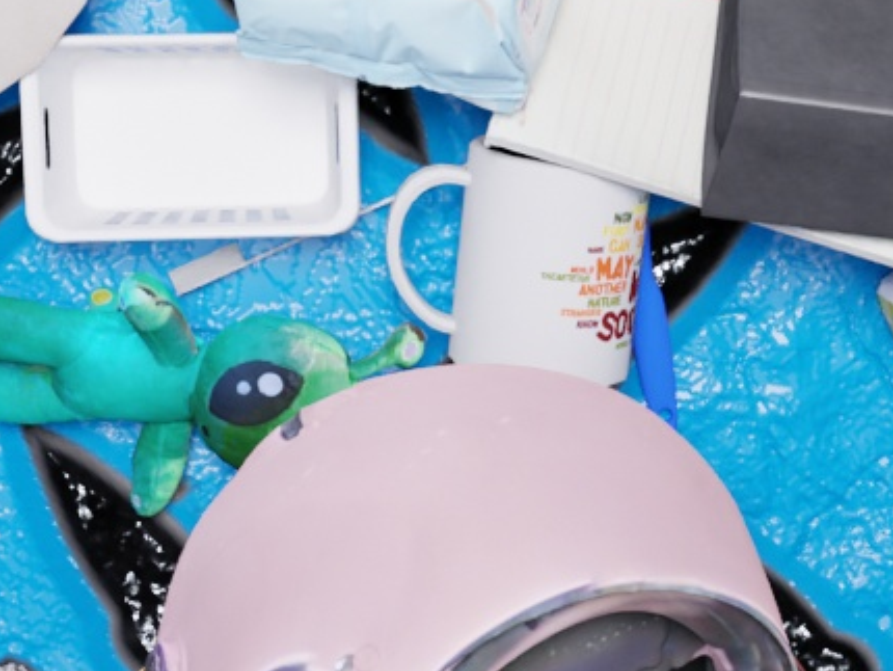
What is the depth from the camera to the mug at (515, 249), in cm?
77.5
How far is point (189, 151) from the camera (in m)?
0.745
